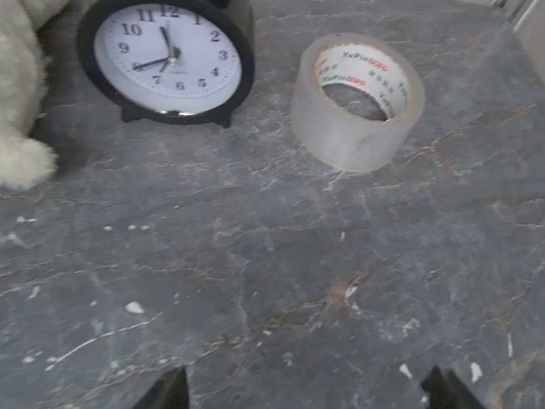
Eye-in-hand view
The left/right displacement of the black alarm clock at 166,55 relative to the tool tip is 9.5 cm to the left.
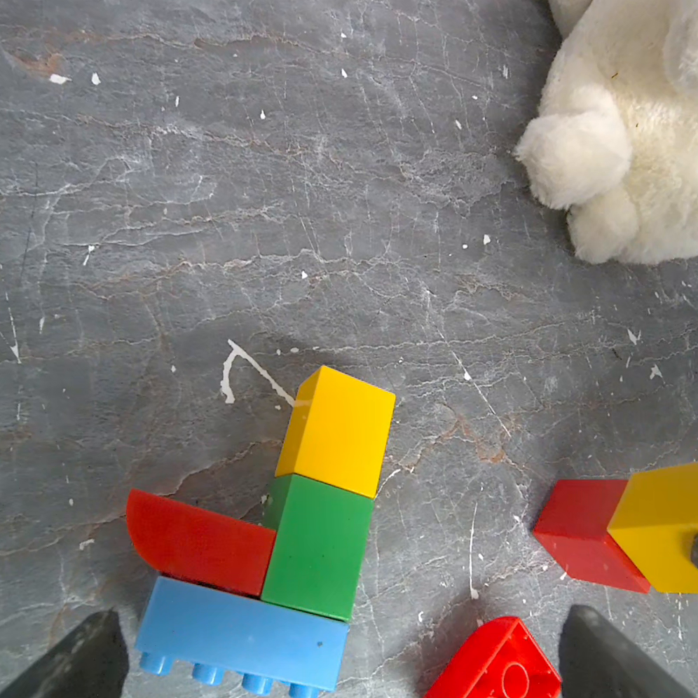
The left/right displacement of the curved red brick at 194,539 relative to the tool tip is 4.6 cm to the left.
